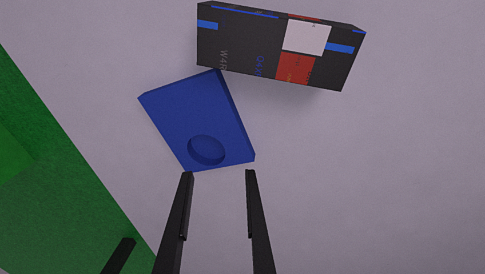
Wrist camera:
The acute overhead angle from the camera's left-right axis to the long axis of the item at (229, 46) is 8 deg.
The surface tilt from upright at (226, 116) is 90 deg.
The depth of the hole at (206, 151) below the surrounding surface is 1.3 cm.
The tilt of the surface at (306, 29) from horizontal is 0 deg.
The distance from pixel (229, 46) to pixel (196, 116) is 8.7 cm.
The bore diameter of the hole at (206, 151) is 4.4 cm.
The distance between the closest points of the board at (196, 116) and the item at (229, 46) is 1.0 cm.
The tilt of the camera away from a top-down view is 36 deg.
